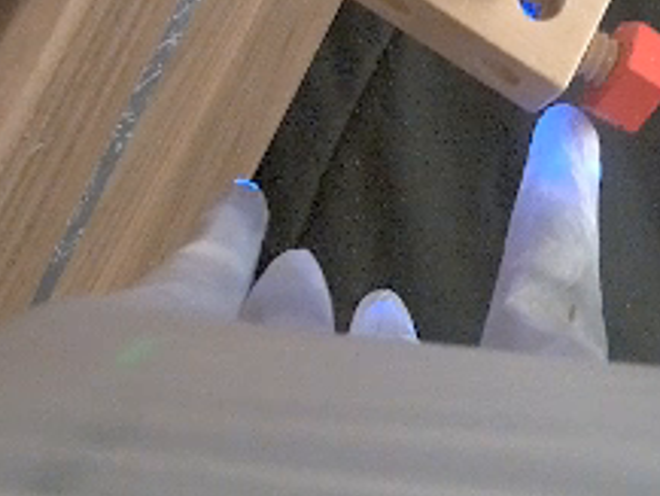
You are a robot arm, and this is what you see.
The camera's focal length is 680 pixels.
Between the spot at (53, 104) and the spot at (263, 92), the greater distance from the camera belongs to the spot at (263, 92).
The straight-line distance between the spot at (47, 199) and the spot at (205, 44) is 4.8 inches.
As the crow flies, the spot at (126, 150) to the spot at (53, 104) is 3.1 inches.
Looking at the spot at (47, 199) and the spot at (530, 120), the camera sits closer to the spot at (47, 199).
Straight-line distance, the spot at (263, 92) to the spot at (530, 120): 9.2 inches.
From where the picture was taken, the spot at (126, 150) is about 14.8 inches away.
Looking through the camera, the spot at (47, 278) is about 14.6 inches away.
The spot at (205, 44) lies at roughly 15.7 inches from the camera.
